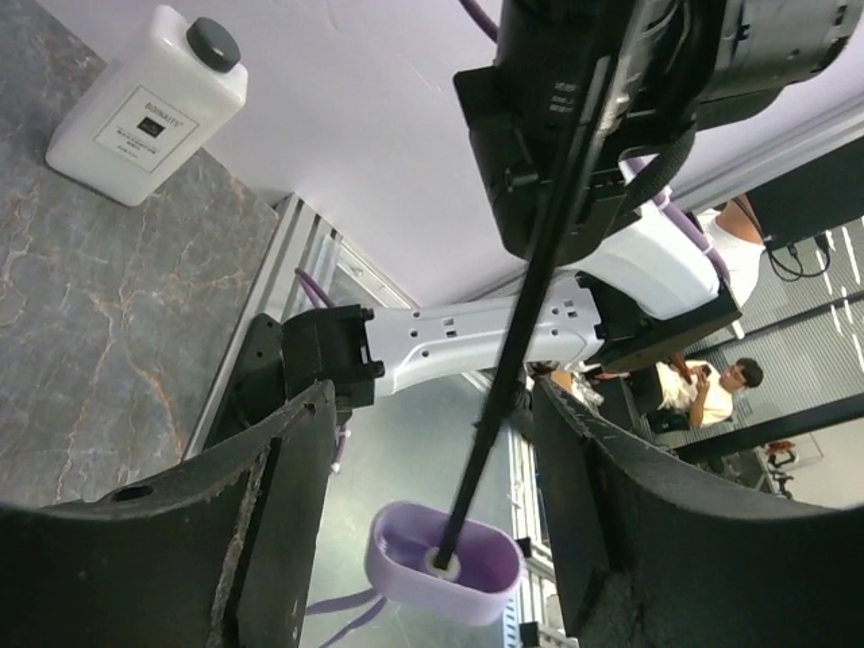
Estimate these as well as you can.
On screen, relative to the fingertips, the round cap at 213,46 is higher.
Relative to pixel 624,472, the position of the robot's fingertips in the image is higher.
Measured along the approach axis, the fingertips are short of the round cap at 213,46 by 12 inches.
